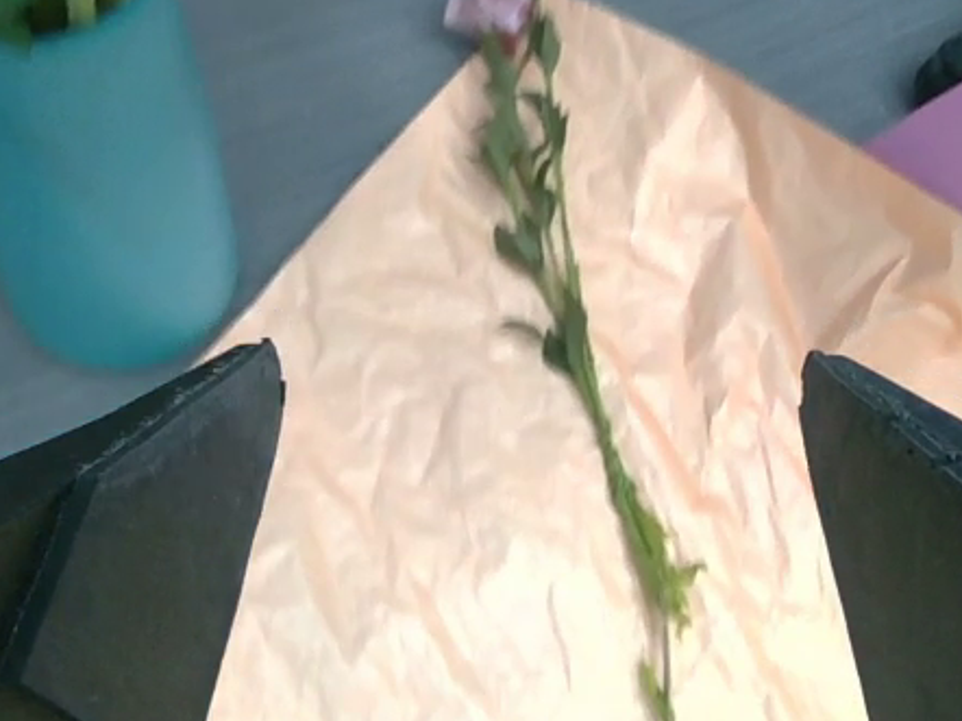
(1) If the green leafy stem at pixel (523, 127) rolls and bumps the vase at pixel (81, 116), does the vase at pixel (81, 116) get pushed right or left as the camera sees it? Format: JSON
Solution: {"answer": "left"}
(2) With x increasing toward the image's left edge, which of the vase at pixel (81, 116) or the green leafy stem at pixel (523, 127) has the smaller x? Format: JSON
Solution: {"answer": "the green leafy stem"}
